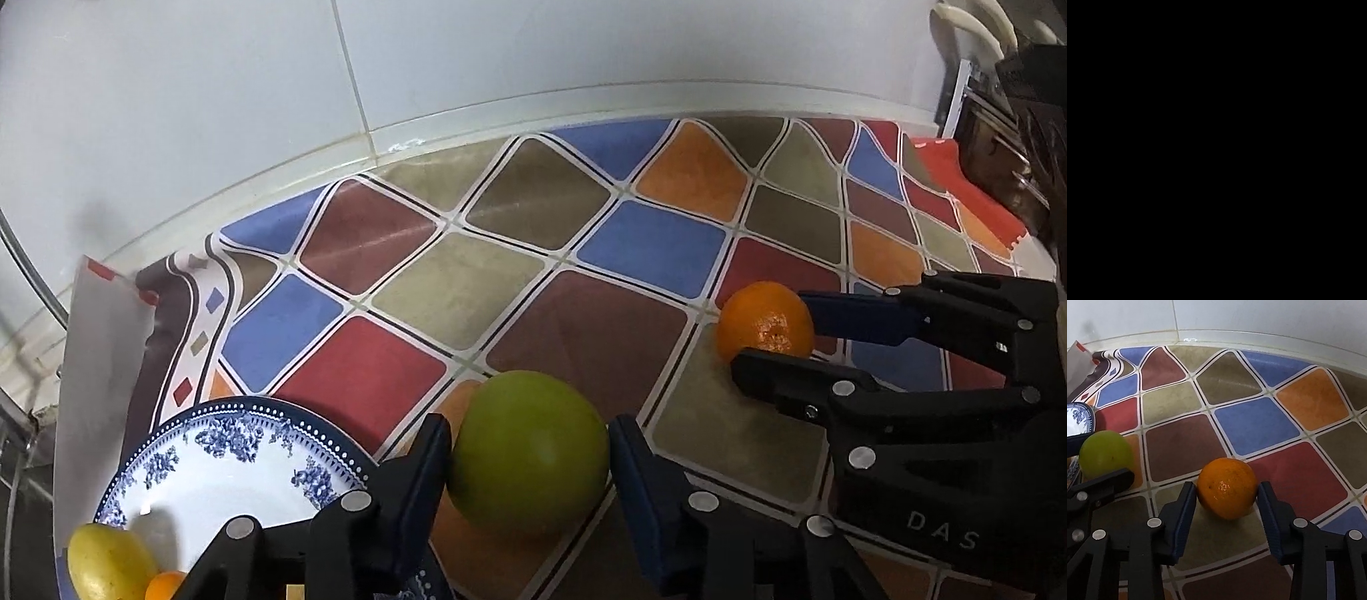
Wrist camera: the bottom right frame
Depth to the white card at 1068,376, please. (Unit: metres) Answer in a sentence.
The picture puts the white card at 1068,376 at a depth of 0.260 meters.

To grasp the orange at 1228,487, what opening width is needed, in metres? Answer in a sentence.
Measured across, the orange at 1228,487 comes to 0.037 meters.

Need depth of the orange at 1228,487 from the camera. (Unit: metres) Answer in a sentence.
The range from the camera to the orange at 1228,487 is 0.106 meters.

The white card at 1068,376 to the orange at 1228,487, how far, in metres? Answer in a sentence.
A string stretched from the white card at 1068,376 to the orange at 1228,487 would measure 0.365 meters.

